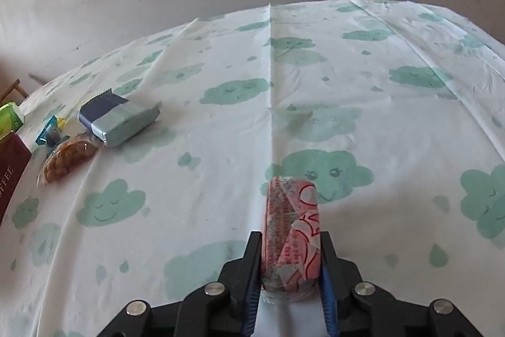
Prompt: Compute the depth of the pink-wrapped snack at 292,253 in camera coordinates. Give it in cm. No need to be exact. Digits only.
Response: 10

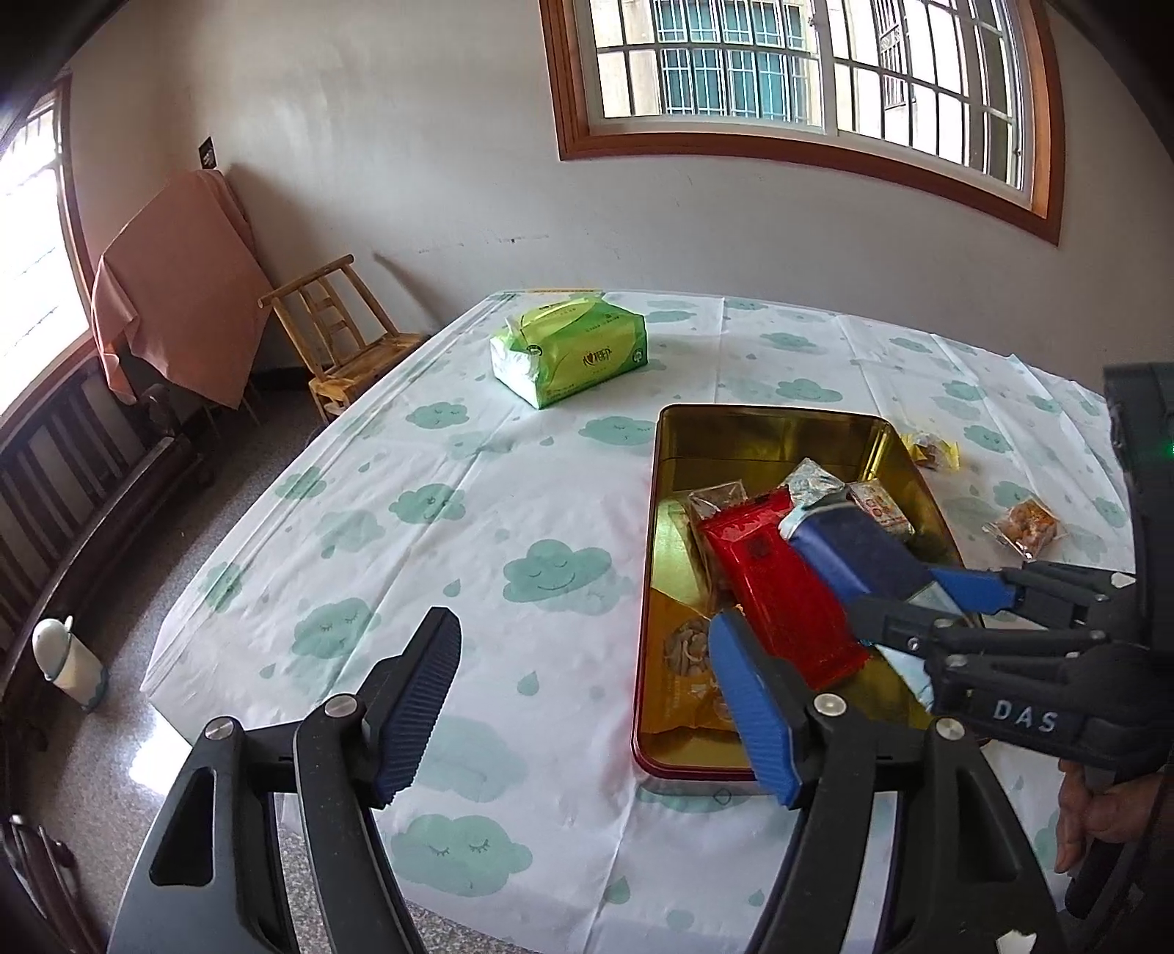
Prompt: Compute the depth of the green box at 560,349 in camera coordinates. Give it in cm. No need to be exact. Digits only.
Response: 39

